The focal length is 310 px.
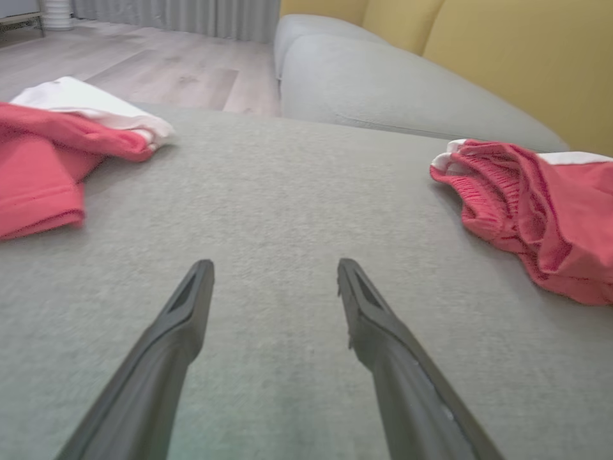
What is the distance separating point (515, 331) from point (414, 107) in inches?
21.57

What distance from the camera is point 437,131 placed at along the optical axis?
0.600 metres

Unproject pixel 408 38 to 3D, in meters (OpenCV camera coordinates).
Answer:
(0.496, -0.940, 1.607)

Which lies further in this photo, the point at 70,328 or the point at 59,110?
the point at 59,110

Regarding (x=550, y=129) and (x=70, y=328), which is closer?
(x=70, y=328)

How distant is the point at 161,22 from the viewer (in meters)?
3.033

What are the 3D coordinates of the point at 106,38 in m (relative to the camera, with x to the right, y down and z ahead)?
(-1.567, -1.518, 2.330)

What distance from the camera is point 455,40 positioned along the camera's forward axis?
1256 millimetres

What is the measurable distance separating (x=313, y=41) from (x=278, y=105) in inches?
19.36

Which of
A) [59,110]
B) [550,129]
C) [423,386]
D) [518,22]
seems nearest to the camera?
[423,386]

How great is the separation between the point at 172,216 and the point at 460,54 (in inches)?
53.63

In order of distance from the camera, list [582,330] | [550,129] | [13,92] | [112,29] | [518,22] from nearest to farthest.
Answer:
[582,330]
[550,129]
[518,22]
[13,92]
[112,29]

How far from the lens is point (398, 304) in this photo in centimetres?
16.5

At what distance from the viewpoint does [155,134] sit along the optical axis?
234 mm

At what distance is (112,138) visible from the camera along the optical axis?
0.652 ft

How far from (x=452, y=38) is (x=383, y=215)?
4.521ft

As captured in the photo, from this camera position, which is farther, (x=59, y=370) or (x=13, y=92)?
(x=13, y=92)

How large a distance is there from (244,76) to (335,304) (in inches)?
85.65

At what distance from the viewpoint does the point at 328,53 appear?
3.107 ft

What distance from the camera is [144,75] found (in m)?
1.688

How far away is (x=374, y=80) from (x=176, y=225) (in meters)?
0.663

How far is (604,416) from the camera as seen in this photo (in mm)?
144

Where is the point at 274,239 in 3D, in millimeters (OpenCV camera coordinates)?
(-19, 6, 184)
